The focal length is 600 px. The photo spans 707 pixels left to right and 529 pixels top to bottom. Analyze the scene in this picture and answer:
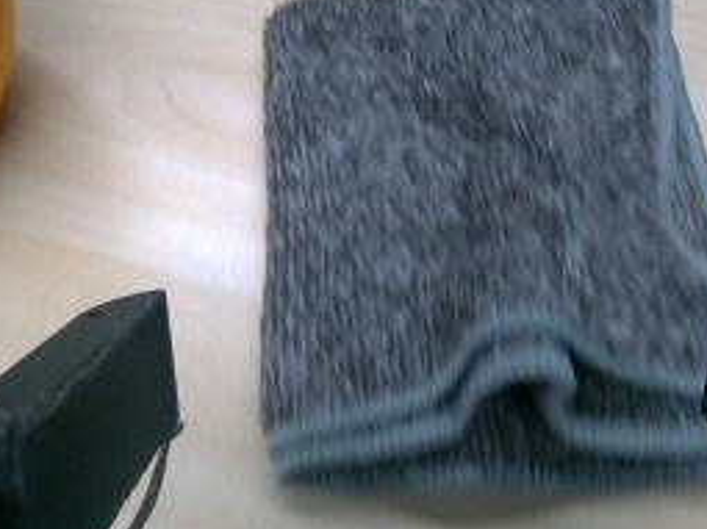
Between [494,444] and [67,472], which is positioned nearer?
[67,472]

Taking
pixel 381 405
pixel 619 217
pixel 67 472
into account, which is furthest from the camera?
pixel 619 217

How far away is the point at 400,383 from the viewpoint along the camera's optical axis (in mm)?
129

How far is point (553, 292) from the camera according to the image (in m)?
0.123

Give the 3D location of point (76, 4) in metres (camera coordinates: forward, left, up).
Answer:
(0.229, 0.102, 0.096)

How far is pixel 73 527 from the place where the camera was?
6.6 centimetres

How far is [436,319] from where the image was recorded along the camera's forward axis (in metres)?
0.137

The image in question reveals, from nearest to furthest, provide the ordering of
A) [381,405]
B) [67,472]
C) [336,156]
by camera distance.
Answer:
[67,472] < [381,405] < [336,156]

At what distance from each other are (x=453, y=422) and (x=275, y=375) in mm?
41

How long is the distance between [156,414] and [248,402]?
6.9cm

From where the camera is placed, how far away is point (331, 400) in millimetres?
131

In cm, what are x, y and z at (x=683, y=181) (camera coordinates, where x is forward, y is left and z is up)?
(16.4, -9.2, 2.3)

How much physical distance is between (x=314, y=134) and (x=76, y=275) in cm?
7.7

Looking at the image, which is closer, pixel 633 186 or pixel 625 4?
pixel 633 186

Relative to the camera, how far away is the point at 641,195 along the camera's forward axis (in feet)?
0.505

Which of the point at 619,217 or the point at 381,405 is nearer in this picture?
the point at 381,405

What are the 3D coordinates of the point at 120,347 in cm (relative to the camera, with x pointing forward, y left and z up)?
(7.4, 2.8, -1.0)

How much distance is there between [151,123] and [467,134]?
10.2cm

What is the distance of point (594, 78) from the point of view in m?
0.166

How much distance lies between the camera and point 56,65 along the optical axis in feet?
0.697

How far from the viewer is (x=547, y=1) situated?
0.589 ft

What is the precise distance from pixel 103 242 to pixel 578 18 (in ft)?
0.501

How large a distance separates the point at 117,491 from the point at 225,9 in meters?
0.196
